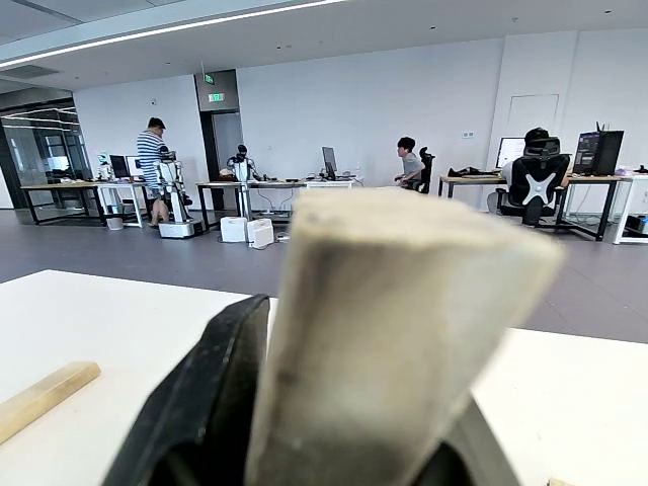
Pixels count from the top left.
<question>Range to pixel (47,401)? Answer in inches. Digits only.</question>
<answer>10.7</answer>
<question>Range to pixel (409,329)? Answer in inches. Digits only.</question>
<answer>2.1</answer>
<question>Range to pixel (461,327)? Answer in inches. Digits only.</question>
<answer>2.1</answer>
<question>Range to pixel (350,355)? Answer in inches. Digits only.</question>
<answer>2.2</answer>
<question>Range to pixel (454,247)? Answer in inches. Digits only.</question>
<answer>1.9</answer>
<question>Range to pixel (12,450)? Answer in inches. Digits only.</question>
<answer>9.0</answer>
